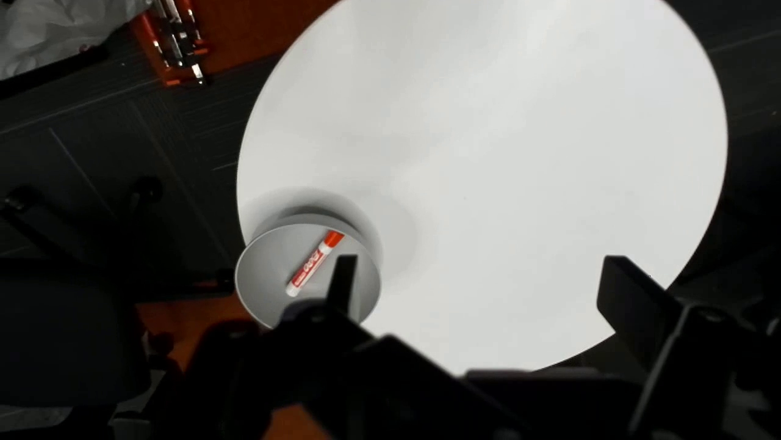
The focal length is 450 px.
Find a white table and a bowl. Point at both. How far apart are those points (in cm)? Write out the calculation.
White table: at (488, 184), depth ~ 56.2 cm
Bowl: at (262, 275), depth ~ 55.4 cm
Difference in the image plane ~ 30.3 cm
Depth difference = 56.2 - 55.4 = 0.8 cm
Distance = sqrt(difference in the image plane**2 + depth difference**2) = sqrt(30.3**2 + 0.8**2) = 30.3 cm
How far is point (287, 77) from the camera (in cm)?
47.0
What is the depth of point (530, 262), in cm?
62.6
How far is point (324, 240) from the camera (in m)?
0.559
